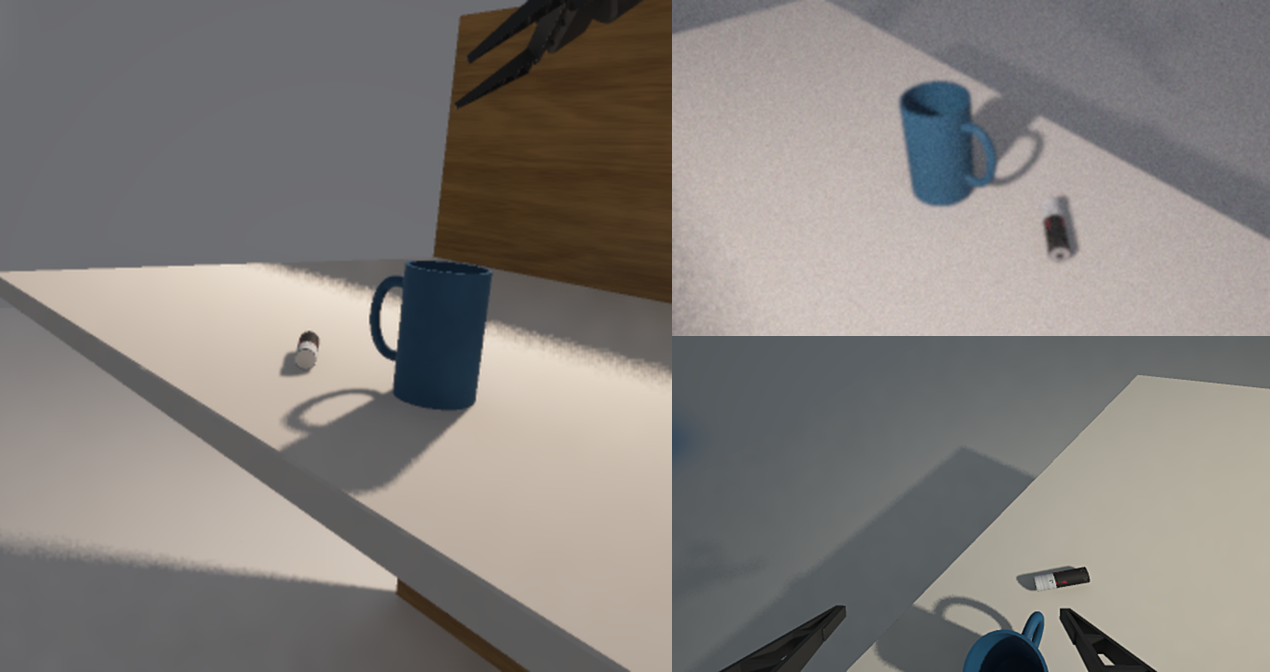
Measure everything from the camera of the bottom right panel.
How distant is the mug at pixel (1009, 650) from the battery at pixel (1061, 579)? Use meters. about 0.11 m
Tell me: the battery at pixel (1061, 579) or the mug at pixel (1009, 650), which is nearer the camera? the mug
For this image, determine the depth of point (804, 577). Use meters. about 1.70 m
